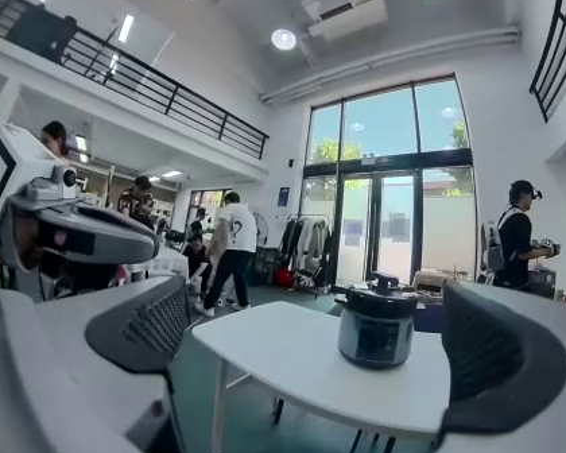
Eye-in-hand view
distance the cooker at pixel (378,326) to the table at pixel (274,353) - 40 centimetres
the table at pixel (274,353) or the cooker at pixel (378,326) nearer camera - the cooker
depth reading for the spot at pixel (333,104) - 529 centimetres
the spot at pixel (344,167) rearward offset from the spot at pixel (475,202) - 193 centimetres
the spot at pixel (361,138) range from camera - 468 centimetres
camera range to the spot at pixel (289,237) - 506 centimetres
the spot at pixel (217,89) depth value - 494 centimetres
